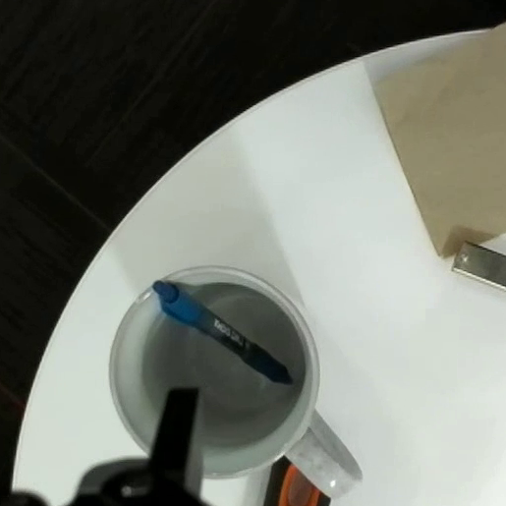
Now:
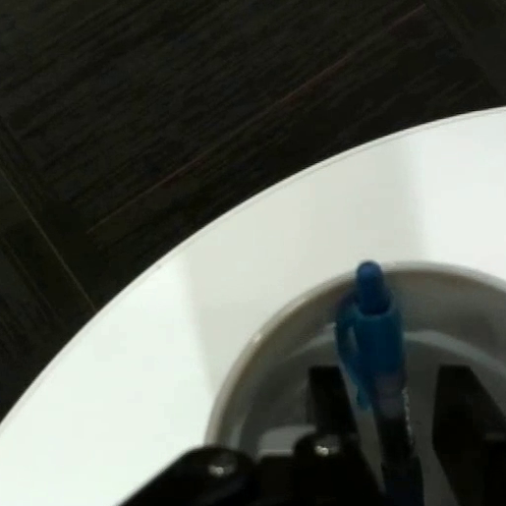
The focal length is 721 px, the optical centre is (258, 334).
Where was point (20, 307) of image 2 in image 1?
[49, 247]
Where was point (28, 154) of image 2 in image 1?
[14, 112]
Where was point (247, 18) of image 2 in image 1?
out of view
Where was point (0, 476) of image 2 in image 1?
[47, 405]
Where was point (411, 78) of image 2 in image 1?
out of view
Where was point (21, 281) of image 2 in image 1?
[43, 225]
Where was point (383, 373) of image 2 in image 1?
[195, 322]
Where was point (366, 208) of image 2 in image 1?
[220, 183]
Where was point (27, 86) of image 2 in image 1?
out of view
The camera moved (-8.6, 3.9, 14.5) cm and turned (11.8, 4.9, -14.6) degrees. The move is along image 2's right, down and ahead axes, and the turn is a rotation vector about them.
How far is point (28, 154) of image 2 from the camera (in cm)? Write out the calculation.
Match in image 1: (14, 112)
Lens distortion: small
Corrected for the turn = (14, 112) rotated by (-11.8, -4.9, 14.6) degrees = (3, 201)
Parallax in y = 201 - 154 = 47 px
Pixels from centre = 201 - 334 = -133 px
Depth = (focal length · move down - pixels from centre · move ahead) / parallax = (721 · 3.9 - (-133) · 14.5) / 47 = (2811.9 - (-1928.5)) / 47 = 4740.4 / 47 = 100.9 cm
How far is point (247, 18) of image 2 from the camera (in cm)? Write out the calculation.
Match in image 1: out of view, so can't triangulate
Estimated depth ≈ 102.8 cm
